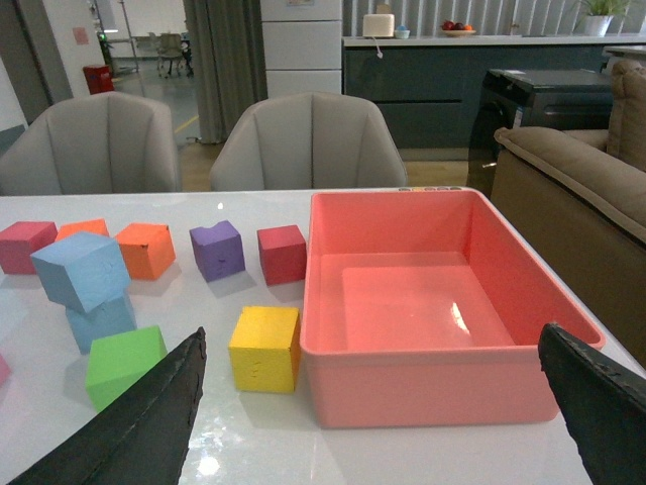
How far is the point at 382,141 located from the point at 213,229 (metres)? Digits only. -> 0.58
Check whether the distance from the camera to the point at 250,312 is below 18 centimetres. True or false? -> false
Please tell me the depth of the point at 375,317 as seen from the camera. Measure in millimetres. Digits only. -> 511
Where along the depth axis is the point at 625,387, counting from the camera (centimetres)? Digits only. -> 7
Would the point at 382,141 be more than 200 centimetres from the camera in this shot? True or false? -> false
